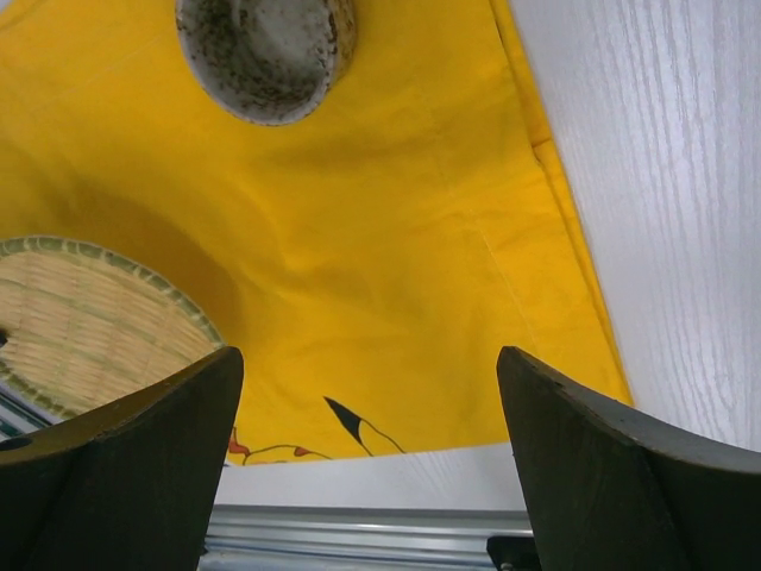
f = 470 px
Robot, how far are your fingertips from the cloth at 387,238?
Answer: 133 mm
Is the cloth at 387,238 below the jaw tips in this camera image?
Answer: no
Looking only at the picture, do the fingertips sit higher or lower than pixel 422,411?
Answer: higher
